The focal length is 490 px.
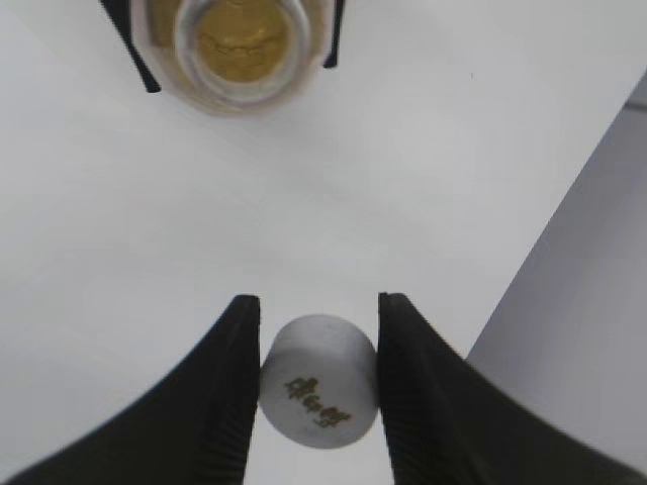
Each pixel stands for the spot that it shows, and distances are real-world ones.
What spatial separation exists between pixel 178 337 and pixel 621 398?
0.422m

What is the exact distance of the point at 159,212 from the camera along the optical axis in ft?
1.144

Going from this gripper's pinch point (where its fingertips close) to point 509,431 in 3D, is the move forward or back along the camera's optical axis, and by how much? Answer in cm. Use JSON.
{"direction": "back", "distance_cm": 5.4}

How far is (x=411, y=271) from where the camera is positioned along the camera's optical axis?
0.438m

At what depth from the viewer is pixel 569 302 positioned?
56.3 cm

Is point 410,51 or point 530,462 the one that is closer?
point 530,462

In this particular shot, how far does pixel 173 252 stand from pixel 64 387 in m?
0.125

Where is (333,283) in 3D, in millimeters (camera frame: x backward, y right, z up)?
(-414, 6, -49)

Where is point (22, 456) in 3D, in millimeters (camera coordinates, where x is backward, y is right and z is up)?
(-363, -221, -169)

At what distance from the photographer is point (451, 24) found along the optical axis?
0.380m

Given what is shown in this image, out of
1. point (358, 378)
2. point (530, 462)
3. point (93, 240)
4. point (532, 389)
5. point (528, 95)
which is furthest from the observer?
point (532, 389)

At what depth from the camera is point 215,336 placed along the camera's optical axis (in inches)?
3.74

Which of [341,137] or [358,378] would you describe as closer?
[358,378]

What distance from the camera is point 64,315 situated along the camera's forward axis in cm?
34.7

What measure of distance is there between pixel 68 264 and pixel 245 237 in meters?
0.120

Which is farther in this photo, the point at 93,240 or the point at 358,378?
the point at 93,240

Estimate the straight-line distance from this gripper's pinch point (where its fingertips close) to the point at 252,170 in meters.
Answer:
0.255

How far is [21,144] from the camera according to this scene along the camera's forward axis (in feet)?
1.017

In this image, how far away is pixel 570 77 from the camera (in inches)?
17.07

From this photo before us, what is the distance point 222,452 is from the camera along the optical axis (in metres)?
0.077

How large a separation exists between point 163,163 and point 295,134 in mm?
96

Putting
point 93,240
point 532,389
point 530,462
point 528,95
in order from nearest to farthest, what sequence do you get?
point 530,462
point 93,240
point 528,95
point 532,389

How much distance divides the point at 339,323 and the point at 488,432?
0.049 metres

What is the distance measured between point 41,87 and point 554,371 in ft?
1.809

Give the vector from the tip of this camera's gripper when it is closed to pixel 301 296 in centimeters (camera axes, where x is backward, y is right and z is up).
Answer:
(-28.6, -1.9, -3.4)

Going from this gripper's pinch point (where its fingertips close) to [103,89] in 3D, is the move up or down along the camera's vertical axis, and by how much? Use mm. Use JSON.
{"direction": "up", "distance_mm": 111}

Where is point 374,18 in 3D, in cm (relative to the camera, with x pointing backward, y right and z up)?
(-35.9, 3.5, 14.8)
